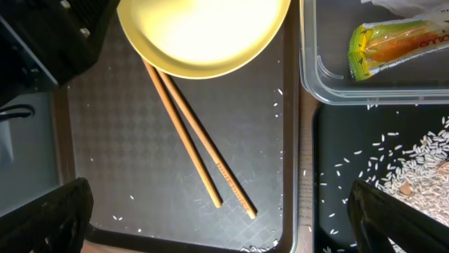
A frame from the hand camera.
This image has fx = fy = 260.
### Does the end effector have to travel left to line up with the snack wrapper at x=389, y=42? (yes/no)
No

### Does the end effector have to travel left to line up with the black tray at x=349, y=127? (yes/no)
No

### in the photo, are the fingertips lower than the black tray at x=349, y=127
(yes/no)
Yes

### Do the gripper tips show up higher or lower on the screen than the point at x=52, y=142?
Lower

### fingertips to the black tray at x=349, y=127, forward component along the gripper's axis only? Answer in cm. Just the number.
15.2

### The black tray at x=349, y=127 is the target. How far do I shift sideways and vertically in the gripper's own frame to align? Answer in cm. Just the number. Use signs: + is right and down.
(13.0, 5.2)

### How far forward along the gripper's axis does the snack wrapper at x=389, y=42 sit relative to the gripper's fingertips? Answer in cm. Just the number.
15.0

